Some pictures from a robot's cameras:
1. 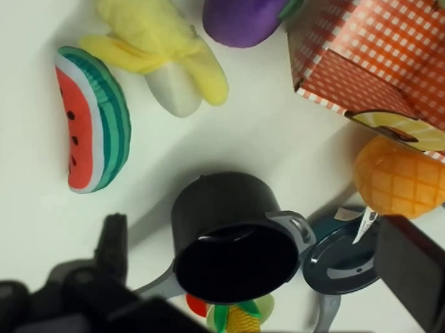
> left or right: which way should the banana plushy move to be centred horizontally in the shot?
Right.
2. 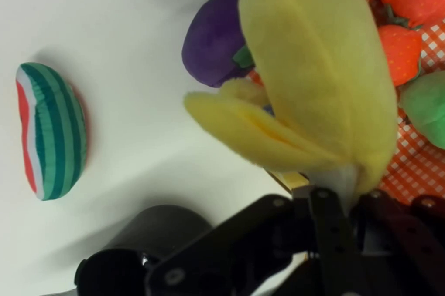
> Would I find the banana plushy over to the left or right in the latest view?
Right.
